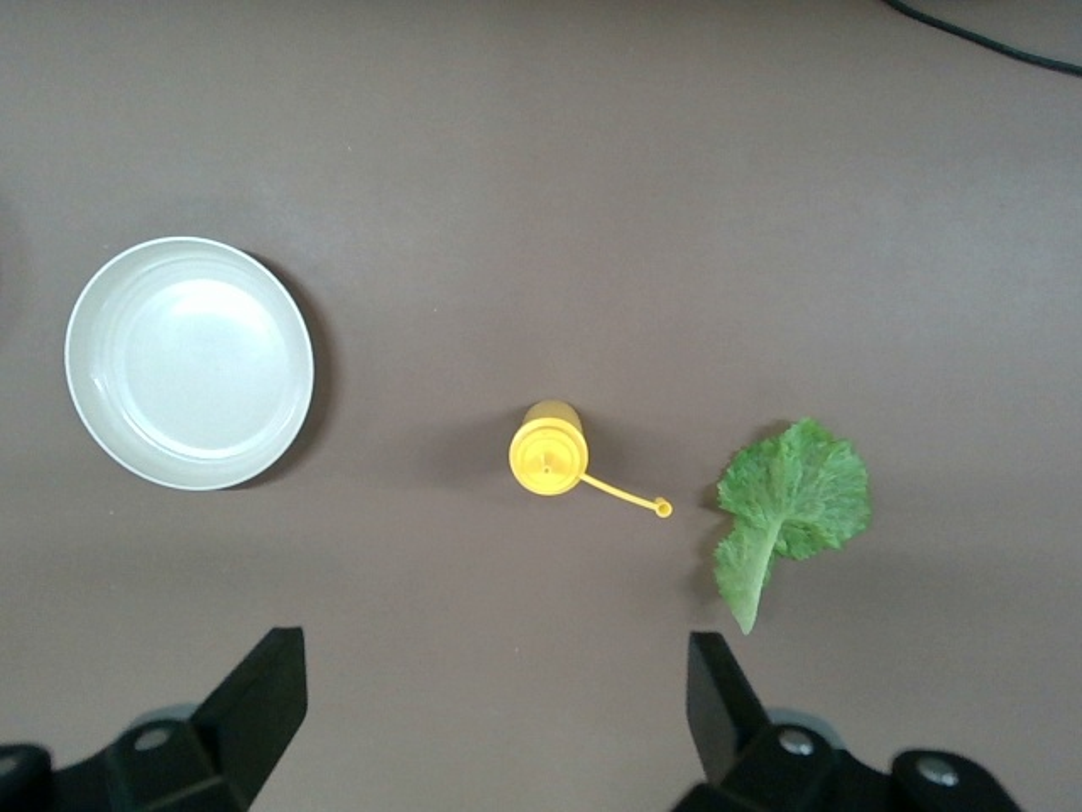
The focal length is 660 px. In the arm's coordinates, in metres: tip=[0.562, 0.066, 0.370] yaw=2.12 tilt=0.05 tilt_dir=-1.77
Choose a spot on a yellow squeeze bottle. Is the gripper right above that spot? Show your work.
Yellow squeeze bottle: at (548, 449)
Where the gripper would land: (536, 479)
Error right in the picture ≈ 0.007 m
Error up in the picture ≈ 0.018 m
Picture right, in the arm's axes = (cos(yaw), sin(yaw)) = (cos(2.12), sin(2.12)) = (-0.522, 0.853)
Picture up, in the arm's axes = (-sin(yaw), cos(yaw)) = (-0.853, -0.522)
Move = error right · picture right + error up · picture up = 0.007 · (-0.522, 0.853) + 0.018 · (-0.853, -0.522) = (-0.019, -0.003) m
New position = tip + move = (0.562, 0.066) + (-0.019, -0.003) = (0.543, 0.063) m
Length of the move = √((-0.019)² + (-0.003)²) = 0.019 m
Lined up (within 0.02 m)? 0.019 < 0.02, so yes
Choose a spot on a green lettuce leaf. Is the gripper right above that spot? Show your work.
Green lettuce leaf: at (790, 501)
Where the gripper would land: (536, 479)
Error right in the picture ≈ 0.192 m
Error up in the picture ≈ -0.044 m
Picture right, in the arm's axes = (cos(yaw), sin(yaw)) = (cos(2.12), sin(2.12)) = (-0.522, 0.853)
Picture up, in the arm's axes = (-sin(yaw), cos(yaw)) = (-0.853, -0.522)
Move = error right · picture right + error up · picture up = 0.192 · (-0.522, 0.853) + (-0.044) · (-0.853, -0.522) = (-0.063, 0.187) m
New position = tip + move = (0.562, 0.066) + (-0.063, 0.187) = (0.499, 0.253) m
Length of the move = √((-0.063)² + 0.187²) = 0.197 m
Lined up (within 0.02 m)? 0.197 ≥ 0.02, so no
